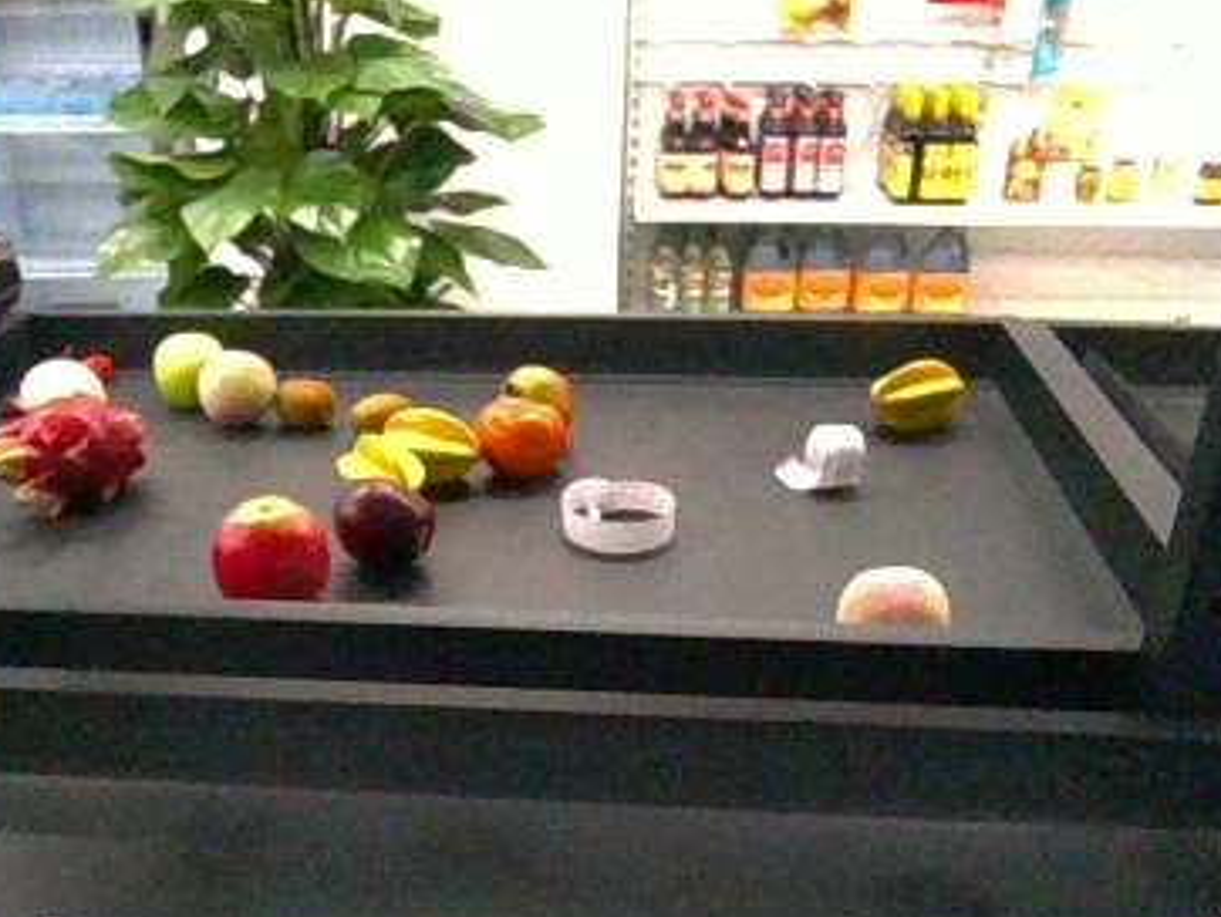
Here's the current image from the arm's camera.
Input: Measure the width of the glossy round red apple at (382,520) from the image. Report lengths in centimetres. No need to be exact.
Output: It measures about 8 cm.
Input: Quick check: how far is the tape roll at (608,517) from the glossy round red apple at (382,520)? Report lengths in centimetres. No need to be exact.
Output: Estimated: 20 cm.
Input: How far from the camera would you say the tape roll at (608,517) is? Report lengths in centimetres. No need to be exact.
Output: Looks like 115 cm.
